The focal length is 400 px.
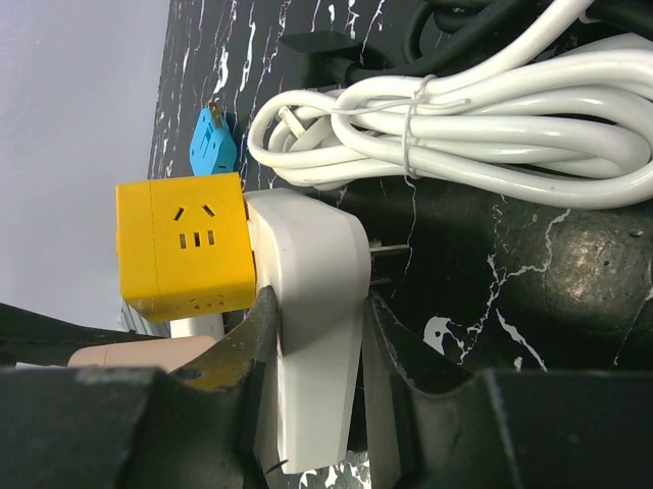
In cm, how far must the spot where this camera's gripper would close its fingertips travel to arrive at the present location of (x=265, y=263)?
3.0

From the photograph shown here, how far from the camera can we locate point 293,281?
0.127 m

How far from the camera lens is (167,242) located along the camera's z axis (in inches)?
7.22

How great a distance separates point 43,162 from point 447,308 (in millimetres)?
617

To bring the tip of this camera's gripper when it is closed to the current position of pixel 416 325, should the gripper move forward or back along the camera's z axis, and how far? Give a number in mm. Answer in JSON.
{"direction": "back", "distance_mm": 43}

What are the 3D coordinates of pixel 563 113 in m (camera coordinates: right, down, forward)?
(0.062, -0.036, 0.105)

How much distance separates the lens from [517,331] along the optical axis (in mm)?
134

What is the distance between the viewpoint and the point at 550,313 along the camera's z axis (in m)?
0.126

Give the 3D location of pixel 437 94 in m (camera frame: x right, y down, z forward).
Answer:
(0.034, -0.050, 0.128)

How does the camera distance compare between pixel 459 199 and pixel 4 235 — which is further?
pixel 4 235

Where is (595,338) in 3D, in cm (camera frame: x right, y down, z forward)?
(7.7, 2.6, 11.6)

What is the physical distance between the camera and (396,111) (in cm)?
14.0

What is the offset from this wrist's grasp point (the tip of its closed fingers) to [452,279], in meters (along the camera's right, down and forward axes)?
(0.049, -0.007, 0.007)

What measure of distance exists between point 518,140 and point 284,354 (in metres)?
0.100

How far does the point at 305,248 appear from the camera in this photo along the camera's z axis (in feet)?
0.420

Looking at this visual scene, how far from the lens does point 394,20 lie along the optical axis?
0.612ft

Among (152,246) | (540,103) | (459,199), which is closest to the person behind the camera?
(540,103)

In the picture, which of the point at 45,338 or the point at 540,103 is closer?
the point at 540,103

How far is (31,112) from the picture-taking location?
527mm

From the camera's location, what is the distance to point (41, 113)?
533 millimetres

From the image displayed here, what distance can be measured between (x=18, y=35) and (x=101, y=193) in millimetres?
218

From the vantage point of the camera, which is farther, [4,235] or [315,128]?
[4,235]

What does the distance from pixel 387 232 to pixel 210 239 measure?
0.083 metres

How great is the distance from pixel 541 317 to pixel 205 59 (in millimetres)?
391

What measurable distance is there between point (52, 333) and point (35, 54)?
0.517m

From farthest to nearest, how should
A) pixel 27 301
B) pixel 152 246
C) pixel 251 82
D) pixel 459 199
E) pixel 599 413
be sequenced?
pixel 27 301
pixel 251 82
pixel 152 246
pixel 459 199
pixel 599 413

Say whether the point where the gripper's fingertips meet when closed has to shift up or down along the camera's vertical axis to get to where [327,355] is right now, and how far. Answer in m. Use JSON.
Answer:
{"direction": "down", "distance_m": 0.020}
